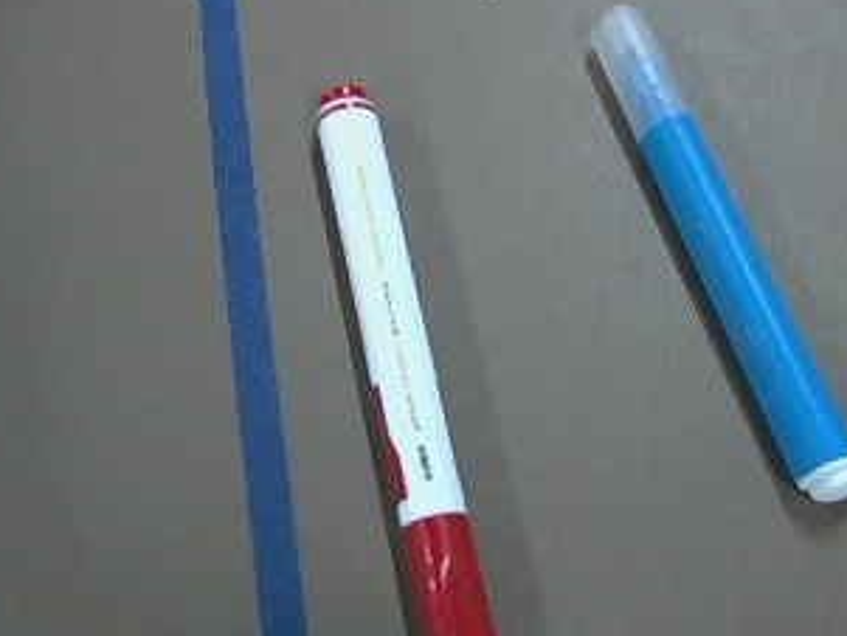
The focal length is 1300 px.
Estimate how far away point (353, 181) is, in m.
0.318
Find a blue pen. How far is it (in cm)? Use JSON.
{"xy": [794, 401], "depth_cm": 28.6}
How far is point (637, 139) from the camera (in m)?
0.326
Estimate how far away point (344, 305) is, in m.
0.315
